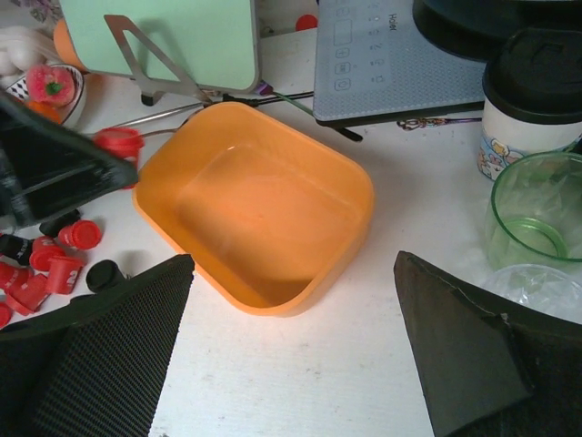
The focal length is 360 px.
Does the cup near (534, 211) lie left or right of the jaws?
Looks like right.

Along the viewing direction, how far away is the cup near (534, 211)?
It's roughly 307 mm from the lens.

